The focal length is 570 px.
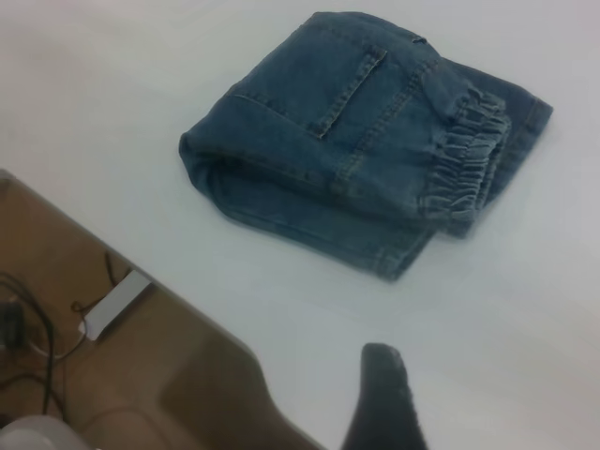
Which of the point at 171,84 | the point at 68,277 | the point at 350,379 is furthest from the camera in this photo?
the point at 68,277

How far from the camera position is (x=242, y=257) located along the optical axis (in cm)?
47.3

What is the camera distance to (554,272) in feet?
1.48

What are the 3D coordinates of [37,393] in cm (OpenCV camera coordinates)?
(-57.7, 36.8, 129.5)

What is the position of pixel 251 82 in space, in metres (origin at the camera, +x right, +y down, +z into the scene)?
(-0.041, -0.140, 0.538)

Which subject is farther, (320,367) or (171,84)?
(171,84)

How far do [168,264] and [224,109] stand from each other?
0.15 metres

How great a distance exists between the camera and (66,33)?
2.102 feet

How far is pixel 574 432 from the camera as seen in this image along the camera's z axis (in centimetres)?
38.9

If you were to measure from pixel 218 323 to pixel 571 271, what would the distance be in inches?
10.97

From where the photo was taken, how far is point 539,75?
0.56 m

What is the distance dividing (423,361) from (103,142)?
13.95 inches

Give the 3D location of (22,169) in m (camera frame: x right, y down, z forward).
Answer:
(-0.253, -0.057, 0.535)

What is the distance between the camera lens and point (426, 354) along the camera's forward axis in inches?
16.64

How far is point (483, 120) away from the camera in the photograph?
0.51m

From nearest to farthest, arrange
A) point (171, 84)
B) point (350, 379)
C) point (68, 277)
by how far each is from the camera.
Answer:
point (350, 379), point (171, 84), point (68, 277)

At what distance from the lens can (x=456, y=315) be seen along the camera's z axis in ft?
1.43

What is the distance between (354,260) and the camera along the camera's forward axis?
1.512ft

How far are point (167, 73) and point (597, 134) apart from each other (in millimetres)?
421

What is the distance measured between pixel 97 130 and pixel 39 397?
3.115 feet

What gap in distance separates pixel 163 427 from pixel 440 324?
951mm

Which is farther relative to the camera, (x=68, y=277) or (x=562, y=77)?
(x=68, y=277)

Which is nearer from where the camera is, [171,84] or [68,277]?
[171,84]
